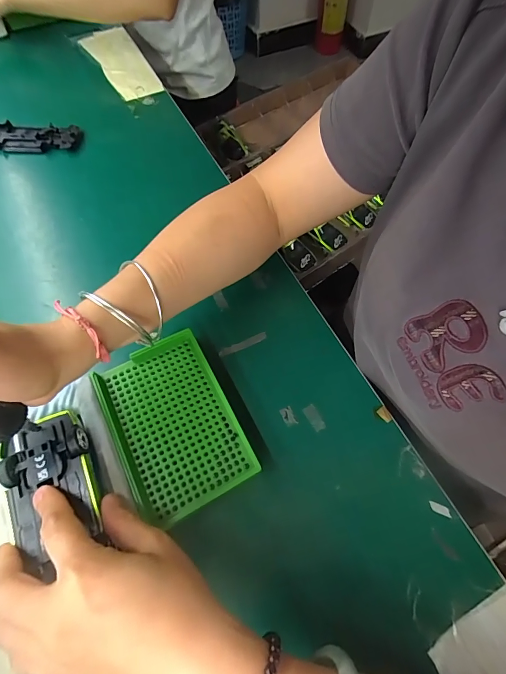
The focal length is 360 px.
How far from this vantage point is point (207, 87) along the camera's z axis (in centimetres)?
74.3

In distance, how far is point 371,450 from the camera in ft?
0.999

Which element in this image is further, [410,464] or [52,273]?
[52,273]

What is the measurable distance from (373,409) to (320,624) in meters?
0.159

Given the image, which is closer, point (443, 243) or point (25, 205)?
point (443, 243)

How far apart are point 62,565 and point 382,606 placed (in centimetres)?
21.7

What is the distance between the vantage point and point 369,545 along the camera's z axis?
0.279m

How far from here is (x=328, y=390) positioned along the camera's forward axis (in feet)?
1.061

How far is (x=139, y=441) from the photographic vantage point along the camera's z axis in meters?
0.300

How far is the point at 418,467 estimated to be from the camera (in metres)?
0.298

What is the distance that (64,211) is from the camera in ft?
1.373

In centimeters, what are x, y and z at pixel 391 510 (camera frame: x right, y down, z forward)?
(11.2, 13.8, 28.8)

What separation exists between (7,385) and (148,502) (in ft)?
0.469

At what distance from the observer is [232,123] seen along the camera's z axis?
31.60 inches

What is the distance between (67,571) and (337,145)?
303 mm

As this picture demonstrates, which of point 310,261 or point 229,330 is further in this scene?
point 310,261

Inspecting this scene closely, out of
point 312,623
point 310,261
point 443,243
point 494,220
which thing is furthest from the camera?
point 310,261

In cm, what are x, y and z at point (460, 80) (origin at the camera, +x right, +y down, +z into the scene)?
(11.5, -14.2, 18.3)

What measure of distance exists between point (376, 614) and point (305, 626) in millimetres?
52

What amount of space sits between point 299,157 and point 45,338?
22.3 centimetres

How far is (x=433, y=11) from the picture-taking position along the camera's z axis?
183 millimetres

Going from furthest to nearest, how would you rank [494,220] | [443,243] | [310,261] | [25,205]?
1. [310,261]
2. [25,205]
3. [443,243]
4. [494,220]

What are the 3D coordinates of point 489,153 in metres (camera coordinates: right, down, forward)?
(0.127, -0.099, 0.180)
